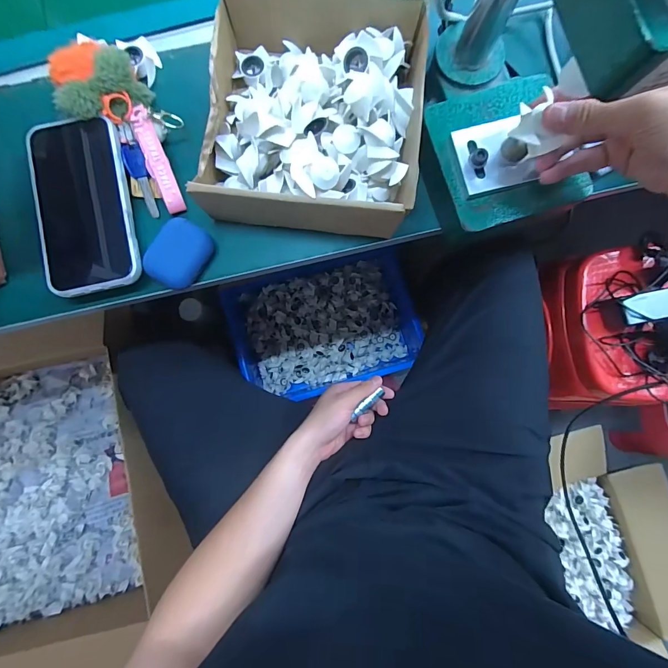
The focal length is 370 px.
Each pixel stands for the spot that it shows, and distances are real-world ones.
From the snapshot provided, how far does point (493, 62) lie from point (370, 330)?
752 mm

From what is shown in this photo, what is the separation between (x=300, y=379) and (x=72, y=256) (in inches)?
28.92

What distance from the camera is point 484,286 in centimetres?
53.5

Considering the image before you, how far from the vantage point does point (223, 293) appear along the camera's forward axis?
3.034ft

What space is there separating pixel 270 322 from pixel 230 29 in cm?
73.2

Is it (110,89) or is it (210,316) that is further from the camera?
(210,316)

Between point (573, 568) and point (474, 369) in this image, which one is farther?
point (573, 568)

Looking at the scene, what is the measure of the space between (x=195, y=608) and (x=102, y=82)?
50.8 cm

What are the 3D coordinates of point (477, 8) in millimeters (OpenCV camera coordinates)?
(117, -267, 291)

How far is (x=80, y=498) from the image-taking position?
78.7 centimetres

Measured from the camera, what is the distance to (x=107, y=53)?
31.3 cm

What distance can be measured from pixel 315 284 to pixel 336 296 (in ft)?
0.230

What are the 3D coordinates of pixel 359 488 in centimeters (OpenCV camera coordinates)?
(3.2, 19.1, 46.5)

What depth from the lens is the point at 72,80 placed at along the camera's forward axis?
313 mm

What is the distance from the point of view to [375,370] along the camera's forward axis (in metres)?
1.061

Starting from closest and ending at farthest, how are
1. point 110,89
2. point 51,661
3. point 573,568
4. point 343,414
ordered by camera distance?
point 110,89, point 343,414, point 51,661, point 573,568

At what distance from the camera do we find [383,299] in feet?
3.465

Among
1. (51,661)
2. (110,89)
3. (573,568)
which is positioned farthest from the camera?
(573,568)

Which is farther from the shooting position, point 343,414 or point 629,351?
point 629,351

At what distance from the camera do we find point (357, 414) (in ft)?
1.701

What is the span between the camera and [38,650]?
71.8 centimetres

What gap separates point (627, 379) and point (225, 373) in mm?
678

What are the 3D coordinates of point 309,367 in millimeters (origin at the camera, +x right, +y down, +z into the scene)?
(-69, 91, 1020)
